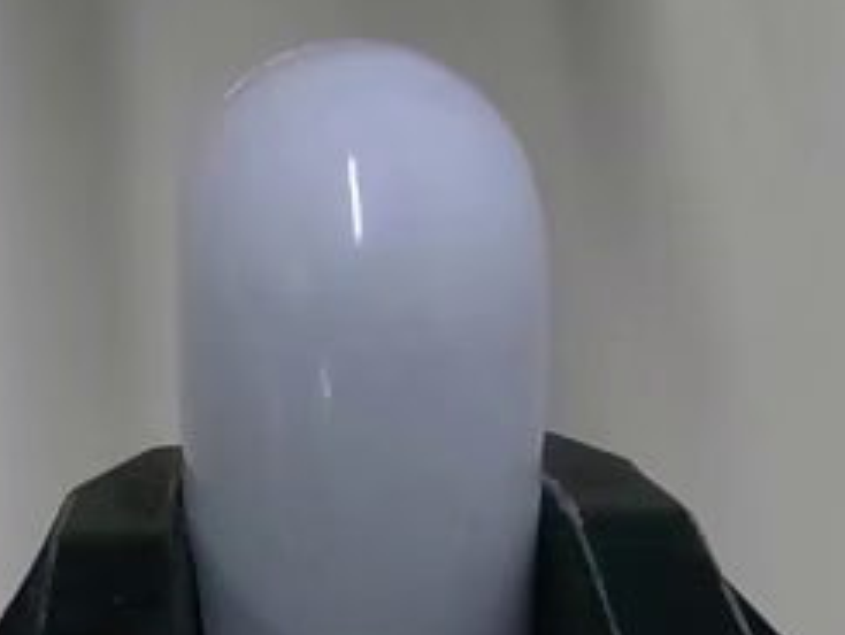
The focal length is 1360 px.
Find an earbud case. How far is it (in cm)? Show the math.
Location: (363, 412)
Edge pixels: (184, 467), (539, 467)
Apparent span = 539 - 184 = 355 px
Actual span ≈ 2.0 cm
Depth = focal length * actual span / apparent span = 1360 * 2.0 / 355 = 7.7 cm
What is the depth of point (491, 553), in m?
0.074
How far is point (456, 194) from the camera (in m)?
0.074
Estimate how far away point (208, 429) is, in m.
0.075
